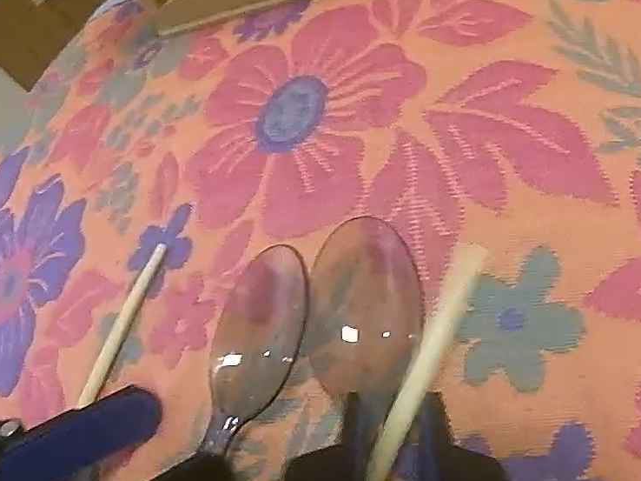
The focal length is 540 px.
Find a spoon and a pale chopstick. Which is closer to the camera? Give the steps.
Spoon: pixel (255, 341), depth ≈ 15.5 cm
Pale chopstick: pixel (115, 341), depth ≈ 17.8 cm
Depths: 15.5 < 17.8
Answer: spoon
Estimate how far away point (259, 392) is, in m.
0.150
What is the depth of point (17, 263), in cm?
22.9
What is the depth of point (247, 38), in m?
0.230
